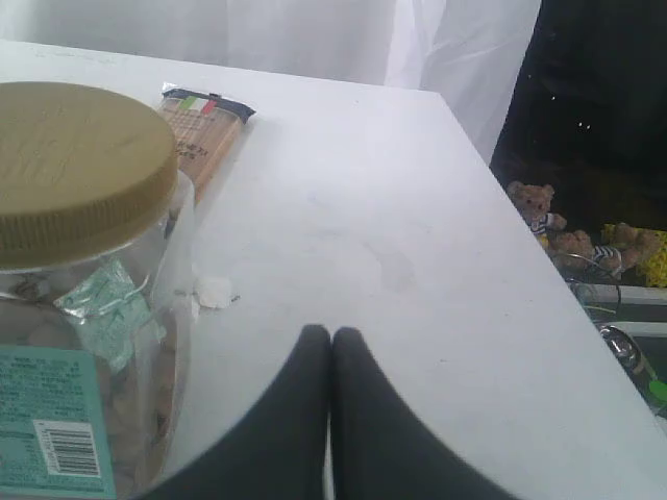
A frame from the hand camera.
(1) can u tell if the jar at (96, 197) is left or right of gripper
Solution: Hmm, left.
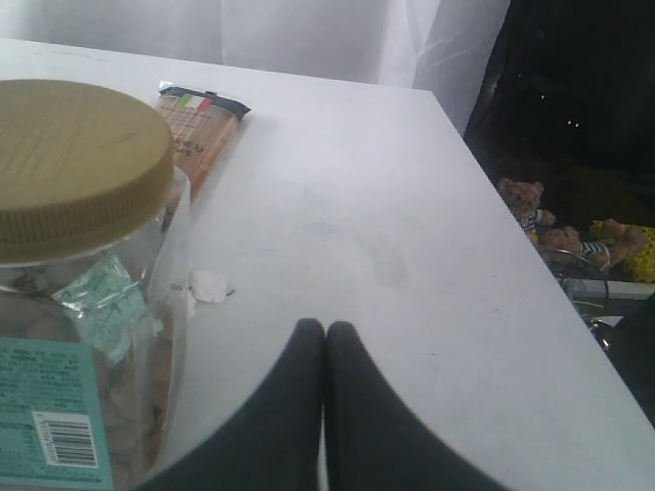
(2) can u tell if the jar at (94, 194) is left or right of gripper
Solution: Hmm, left.
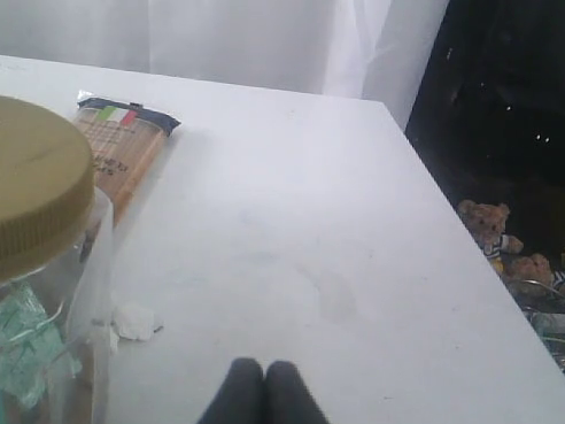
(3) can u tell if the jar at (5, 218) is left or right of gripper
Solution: Hmm, left.
